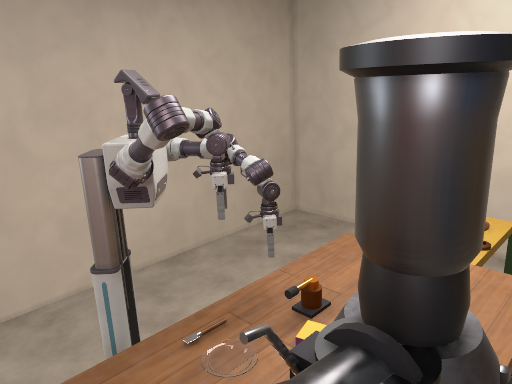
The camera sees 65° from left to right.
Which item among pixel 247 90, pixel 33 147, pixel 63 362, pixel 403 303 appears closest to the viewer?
pixel 403 303

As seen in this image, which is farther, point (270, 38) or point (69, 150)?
point (270, 38)

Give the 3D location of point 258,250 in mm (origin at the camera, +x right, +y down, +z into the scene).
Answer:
(25, 578, 3938)

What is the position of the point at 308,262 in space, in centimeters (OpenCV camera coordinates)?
(24.0, 32.2, 182.0)

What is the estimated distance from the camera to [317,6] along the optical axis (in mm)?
4300

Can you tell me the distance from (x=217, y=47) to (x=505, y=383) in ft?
11.727

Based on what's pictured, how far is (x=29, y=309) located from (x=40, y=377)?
0.853m

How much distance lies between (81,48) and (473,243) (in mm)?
3039

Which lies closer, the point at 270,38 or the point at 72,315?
the point at 72,315

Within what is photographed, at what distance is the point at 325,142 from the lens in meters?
4.610

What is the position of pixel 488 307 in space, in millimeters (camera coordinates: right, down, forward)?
(825, 410, 1413)

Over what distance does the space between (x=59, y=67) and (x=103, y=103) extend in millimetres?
400

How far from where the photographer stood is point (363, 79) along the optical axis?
29.67 inches

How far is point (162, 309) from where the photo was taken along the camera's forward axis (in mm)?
2968

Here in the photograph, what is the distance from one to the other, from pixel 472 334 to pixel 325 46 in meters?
3.970

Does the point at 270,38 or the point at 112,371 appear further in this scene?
the point at 270,38

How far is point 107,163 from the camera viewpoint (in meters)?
1.414

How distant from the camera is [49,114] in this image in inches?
113.88

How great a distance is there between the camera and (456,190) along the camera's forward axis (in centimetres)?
71.7

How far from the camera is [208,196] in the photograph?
4089 mm

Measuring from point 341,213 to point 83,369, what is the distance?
124.83 inches

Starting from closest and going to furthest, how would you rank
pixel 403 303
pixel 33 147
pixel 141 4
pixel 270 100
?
1. pixel 403 303
2. pixel 33 147
3. pixel 141 4
4. pixel 270 100

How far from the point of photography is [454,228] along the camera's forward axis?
0.737 m
